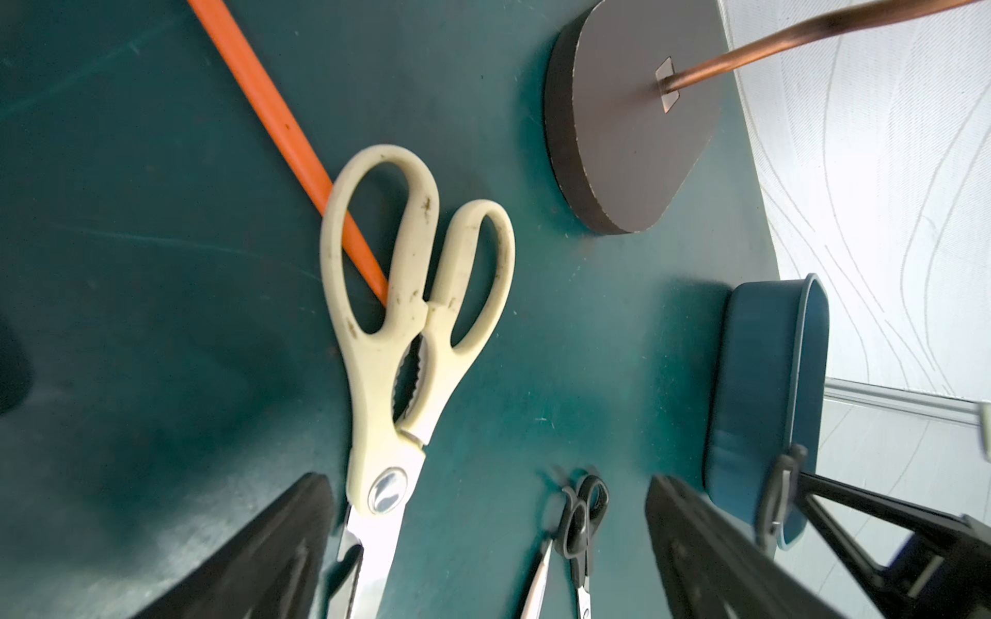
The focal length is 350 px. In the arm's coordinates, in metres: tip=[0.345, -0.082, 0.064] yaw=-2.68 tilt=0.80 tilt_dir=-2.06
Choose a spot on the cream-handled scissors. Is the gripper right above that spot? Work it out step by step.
Cream-handled scissors: at (387, 445)
Spot straight below the gripper: (415, 442)
Offset right in the picture ~ -0.011 m
Offset up in the picture ~ 0.002 m
Picture right, in the arm's axes = (cos(yaw), sin(yaw)) = (cos(-2.68), sin(-2.68)) = (-0.895, -0.445)
Picture up, in the arm's axes = (-sin(yaw), cos(yaw)) = (0.445, -0.895)
Move = offset right * picture right + offset up * picture up = -0.011 * (-0.895, -0.445) + 0.002 * (0.445, -0.895) = (0.011, 0.003) m
New position = tip + move = (0.345, -0.082) + (0.011, 0.003) = (0.356, -0.079) m
Distance to move = sqrt(0.011**2 + 0.003**2) = 0.011 m
Lined up (within 0.02 m)? 0.011 < 0.02, so yes
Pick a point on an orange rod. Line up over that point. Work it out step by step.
Orange rod: at (287, 130)
Spot straight below the gripper: (415, 442)
Offset right in the picture ~ -0.039 m
Offset up in the picture ~ 0.097 m
Picture right, in the arm's axes = (cos(yaw), sin(yaw)) = (cos(-2.68), sin(-2.68)) = (-0.895, -0.445)
Picture up, in the arm's axes = (-sin(yaw), cos(yaw)) = (0.445, -0.895)
Move = offset right * picture right + offset up * picture up = -0.039 * (-0.895, -0.445) + 0.097 * (0.445, -0.895) = (0.078, -0.069) m
New position = tip + move = (0.345, -0.082) + (0.078, -0.069) = (0.423, -0.151) m
Distance to move = sqrt(0.078**2 + (-0.069)**2) = 0.104 m
Already lined up (within 0.02 m)? 0.104 >= 0.02, so no
